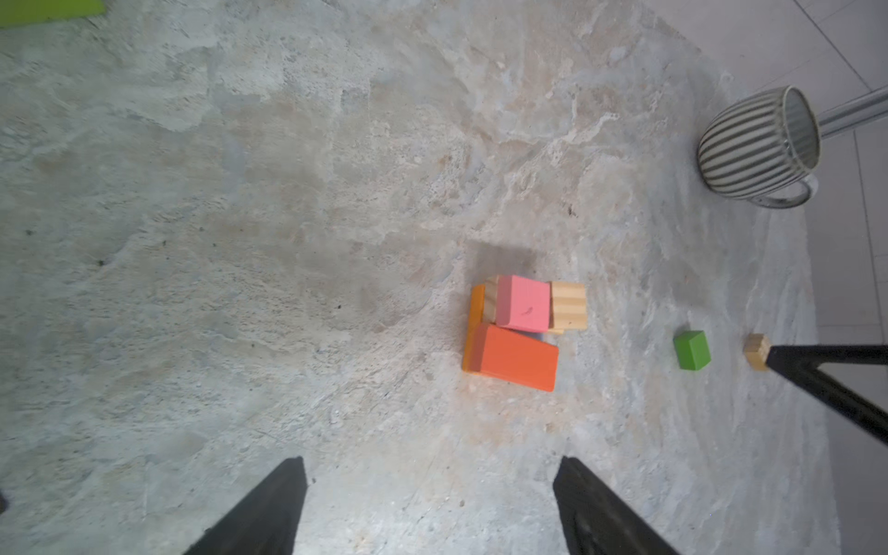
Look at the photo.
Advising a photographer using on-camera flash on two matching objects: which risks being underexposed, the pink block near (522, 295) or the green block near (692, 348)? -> The green block.
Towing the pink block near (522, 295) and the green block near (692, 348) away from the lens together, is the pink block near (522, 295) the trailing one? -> Yes.
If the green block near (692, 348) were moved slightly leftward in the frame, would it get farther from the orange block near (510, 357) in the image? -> No.
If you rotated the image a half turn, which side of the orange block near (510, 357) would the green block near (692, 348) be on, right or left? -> Left.
